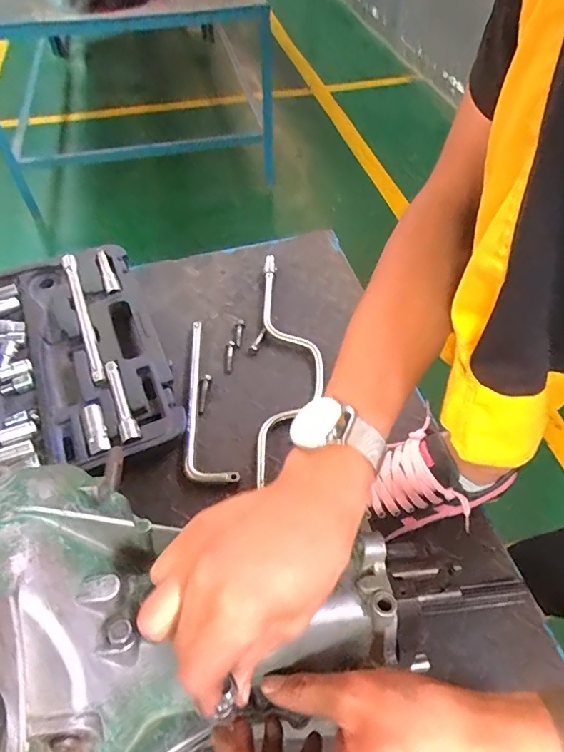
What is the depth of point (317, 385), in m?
0.64
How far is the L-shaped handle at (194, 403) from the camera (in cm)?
60.2
